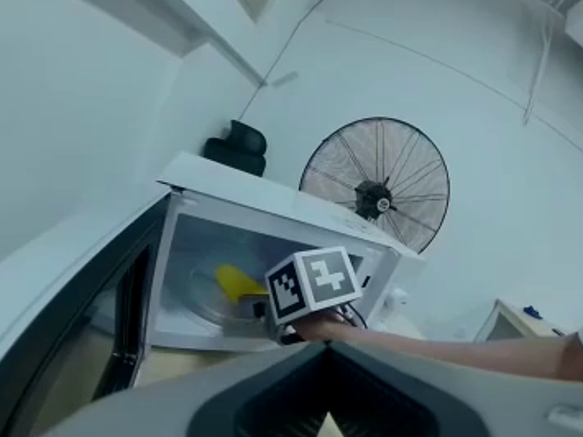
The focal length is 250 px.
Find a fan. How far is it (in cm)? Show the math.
Location: (383, 170)
Endpoints: (323, 140), (447, 205)
Span in the image = √((447 − 323)² + (205 − 140)²) = 140 px
Actual span ≈ 66.7 cm
Distance from the camera = focal length × actual span ÷ span in the image = 250 × 66.7 ÷ 140 = 119.1 cm
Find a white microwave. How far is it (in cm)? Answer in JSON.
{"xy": [97, 298], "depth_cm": 10.2}
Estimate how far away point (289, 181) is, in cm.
170.9
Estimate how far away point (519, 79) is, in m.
1.39
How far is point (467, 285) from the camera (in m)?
1.66
